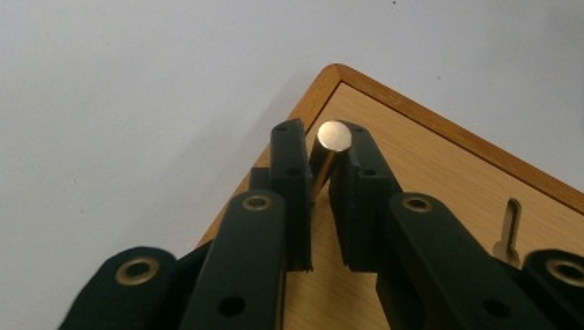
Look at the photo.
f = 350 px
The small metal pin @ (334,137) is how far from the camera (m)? 0.090 m, roughly.
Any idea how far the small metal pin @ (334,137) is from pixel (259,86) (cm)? approx 7.6 cm
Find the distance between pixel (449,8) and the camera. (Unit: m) Its depth is about 0.212 m.
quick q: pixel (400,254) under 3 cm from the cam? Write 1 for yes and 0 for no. 0
